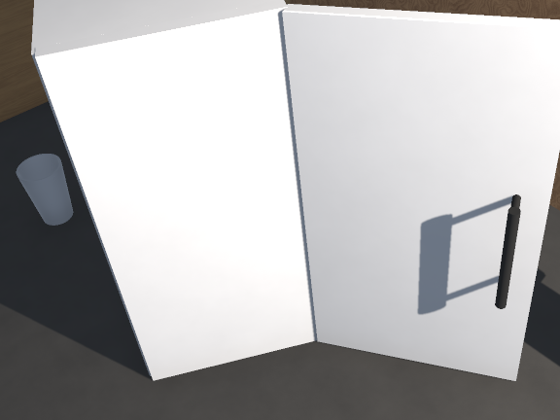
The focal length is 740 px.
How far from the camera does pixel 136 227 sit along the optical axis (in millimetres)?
747

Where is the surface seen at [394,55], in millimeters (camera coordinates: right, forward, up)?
(96, 623, 129)

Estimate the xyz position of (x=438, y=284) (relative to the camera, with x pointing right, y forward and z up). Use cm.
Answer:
(16.9, 78.4, -7.9)

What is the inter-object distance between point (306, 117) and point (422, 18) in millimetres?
150

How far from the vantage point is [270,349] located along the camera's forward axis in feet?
3.008

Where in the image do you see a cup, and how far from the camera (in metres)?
(48, 188), 1.092 metres

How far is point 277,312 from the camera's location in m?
0.876

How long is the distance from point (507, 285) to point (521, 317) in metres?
0.089

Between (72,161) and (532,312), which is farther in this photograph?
(532,312)

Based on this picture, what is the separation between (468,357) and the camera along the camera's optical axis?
0.847 m

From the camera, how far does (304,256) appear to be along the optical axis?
827 millimetres

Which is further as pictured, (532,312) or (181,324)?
(532,312)

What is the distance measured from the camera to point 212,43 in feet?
2.095

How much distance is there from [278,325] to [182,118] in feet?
1.051

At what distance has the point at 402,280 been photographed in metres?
0.799

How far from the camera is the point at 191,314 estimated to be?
84.5 centimetres

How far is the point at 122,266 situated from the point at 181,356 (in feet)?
0.550
